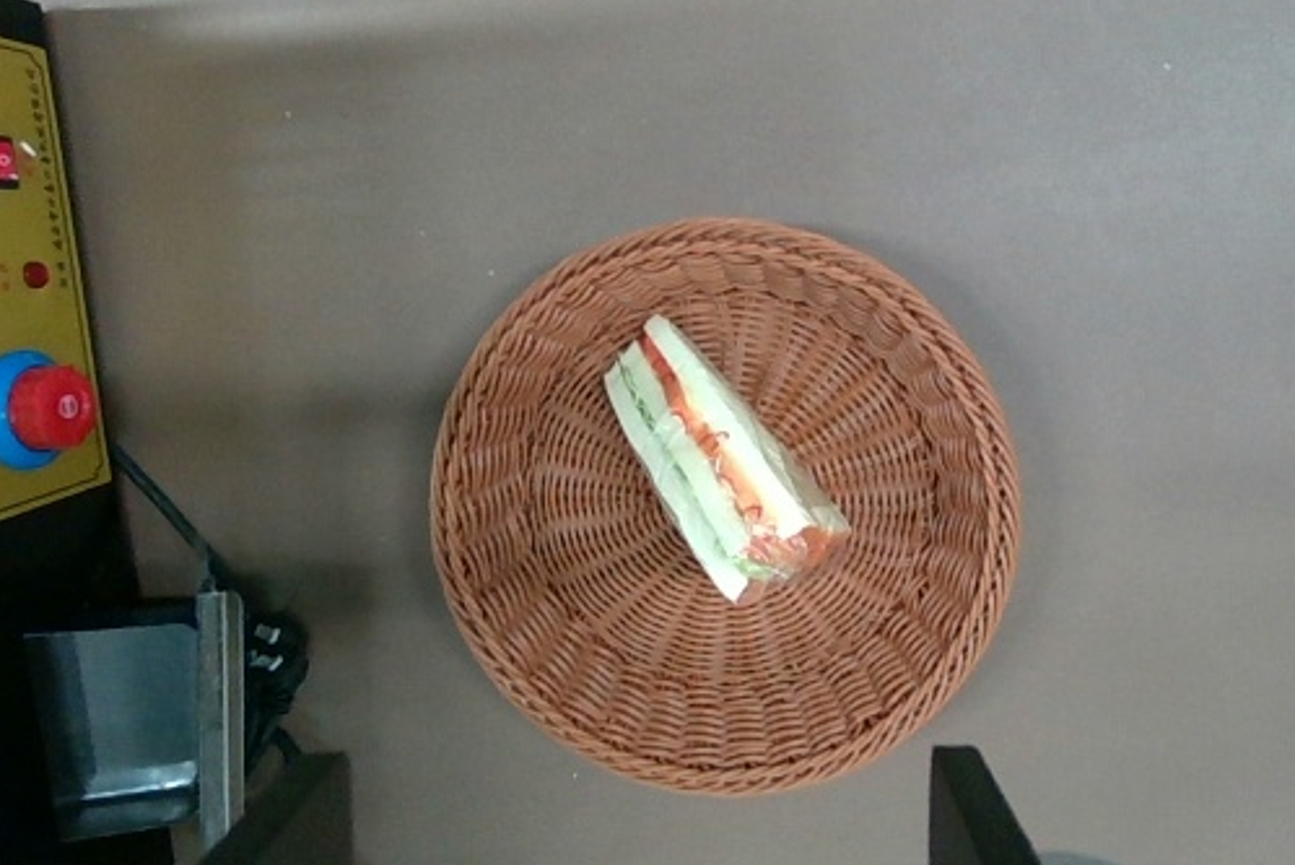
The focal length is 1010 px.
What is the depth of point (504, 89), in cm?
52.8
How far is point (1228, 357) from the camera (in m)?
0.534
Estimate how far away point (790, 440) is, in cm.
52.5
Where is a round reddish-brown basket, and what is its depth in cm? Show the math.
Location: (582, 601)
Edges: (432, 507), (1018, 507)
Size in the image = 1018 - 432 = 586 px
True size ≈ 29.0 cm
Depth = focal length · true size / size in the image = 1010 · 29.0 / 586 = 50.0 cm
